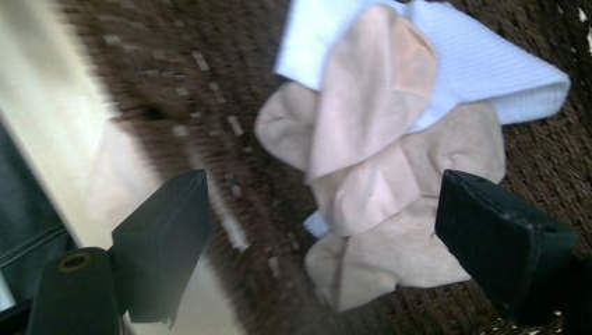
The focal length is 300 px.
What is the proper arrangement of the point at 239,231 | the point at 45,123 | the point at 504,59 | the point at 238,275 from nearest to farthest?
the point at 238,275
the point at 239,231
the point at 504,59
the point at 45,123

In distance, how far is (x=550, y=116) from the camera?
21.5 centimetres

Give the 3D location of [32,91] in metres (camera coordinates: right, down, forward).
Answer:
(-0.206, -0.059, 0.236)

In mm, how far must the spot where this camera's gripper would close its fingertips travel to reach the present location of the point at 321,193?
95

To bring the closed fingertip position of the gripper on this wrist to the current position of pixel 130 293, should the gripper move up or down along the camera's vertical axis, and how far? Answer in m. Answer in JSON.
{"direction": "down", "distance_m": 0.021}

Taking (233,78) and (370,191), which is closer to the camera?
(370,191)

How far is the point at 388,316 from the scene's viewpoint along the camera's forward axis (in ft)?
0.774

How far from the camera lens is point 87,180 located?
0.793 ft

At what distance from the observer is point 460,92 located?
0.635 ft

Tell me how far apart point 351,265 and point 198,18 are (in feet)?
0.671

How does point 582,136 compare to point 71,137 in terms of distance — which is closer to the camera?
point 582,136

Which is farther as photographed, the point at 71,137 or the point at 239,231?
the point at 71,137

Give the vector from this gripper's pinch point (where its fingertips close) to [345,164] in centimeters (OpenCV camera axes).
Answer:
(2.2, -0.8, 7.5)

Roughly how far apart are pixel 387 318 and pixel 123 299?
0.725 feet

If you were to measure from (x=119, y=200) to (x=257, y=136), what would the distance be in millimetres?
117

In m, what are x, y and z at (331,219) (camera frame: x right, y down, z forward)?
(0.024, 0.036, 0.205)

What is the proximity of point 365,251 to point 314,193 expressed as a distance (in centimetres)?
5.2

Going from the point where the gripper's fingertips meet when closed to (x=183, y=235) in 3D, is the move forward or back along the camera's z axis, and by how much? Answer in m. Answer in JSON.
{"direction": "back", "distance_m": 0.034}

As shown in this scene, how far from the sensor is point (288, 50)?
0.666 ft

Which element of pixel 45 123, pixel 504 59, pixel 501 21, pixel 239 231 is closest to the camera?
pixel 239 231

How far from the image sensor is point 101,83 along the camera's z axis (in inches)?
4.68

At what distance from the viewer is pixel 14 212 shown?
320 mm

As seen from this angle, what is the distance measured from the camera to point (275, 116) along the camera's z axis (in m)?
0.215

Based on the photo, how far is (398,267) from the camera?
19.9 cm

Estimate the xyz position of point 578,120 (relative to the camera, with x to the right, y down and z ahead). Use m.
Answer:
(0.202, -0.033, 0.215)

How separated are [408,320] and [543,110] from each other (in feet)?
0.589

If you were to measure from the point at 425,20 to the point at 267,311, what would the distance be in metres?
0.197
